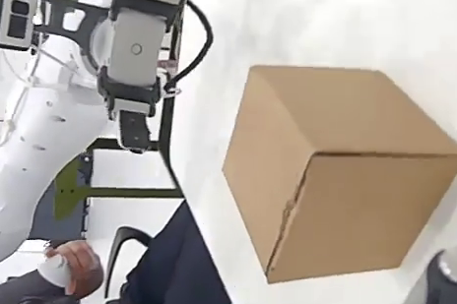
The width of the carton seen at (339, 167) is 12.7 centimetres.
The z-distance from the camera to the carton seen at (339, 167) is 20.3 centimetres.
